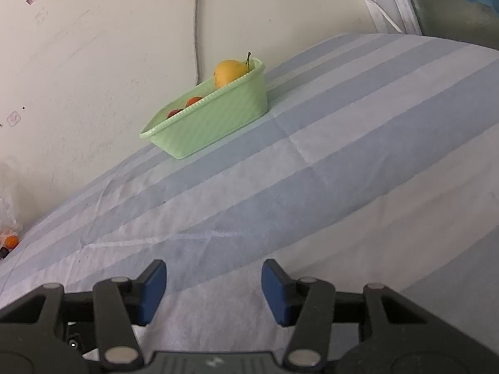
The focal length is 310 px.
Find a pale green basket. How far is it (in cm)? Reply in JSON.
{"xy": [227, 109], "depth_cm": 33.7}
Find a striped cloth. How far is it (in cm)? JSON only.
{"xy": [398, 159], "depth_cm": 17.0}
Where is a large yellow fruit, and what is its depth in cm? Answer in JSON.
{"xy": [230, 70], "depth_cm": 40.3}
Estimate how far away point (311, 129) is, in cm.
26.0
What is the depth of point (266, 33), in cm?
50.9
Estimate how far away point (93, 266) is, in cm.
28.3
